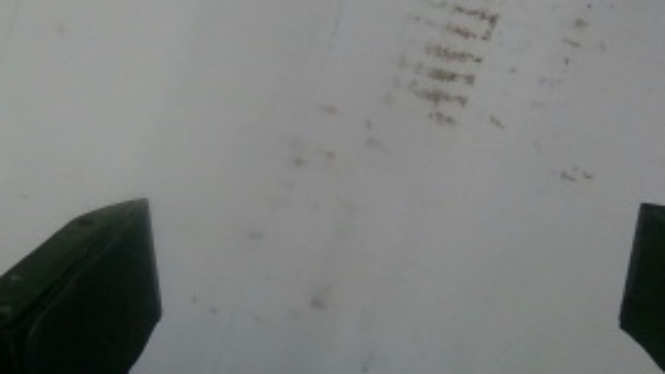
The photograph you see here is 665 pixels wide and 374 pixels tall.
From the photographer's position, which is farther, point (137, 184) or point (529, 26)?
point (137, 184)

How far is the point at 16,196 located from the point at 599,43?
0.328 metres

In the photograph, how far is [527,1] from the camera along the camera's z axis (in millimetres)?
270

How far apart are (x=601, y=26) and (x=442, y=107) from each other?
8.7cm

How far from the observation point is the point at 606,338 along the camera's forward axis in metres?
0.270

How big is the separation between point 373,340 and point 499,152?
119 mm

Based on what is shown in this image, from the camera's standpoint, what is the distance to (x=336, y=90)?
28.4cm

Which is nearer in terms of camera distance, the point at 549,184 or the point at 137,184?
the point at 549,184

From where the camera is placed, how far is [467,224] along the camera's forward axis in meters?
0.277

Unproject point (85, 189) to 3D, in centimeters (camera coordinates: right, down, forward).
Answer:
(-13.9, 0.1, 30.4)

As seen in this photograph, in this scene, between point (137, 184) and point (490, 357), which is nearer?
point (490, 357)

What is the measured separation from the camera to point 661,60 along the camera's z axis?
26.3 cm

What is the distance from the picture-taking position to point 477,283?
0.911 ft

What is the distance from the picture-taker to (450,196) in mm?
278

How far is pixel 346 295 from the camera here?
28.7 centimetres

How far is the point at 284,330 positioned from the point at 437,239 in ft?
0.316

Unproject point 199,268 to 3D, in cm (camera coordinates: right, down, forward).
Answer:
(-7.3, 4.5, 29.7)

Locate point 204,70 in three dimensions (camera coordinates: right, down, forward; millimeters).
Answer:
(-69, -63, 293)

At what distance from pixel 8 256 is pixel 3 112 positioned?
0.083m

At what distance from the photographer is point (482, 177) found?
27.6 centimetres

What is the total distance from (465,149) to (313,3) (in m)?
0.110
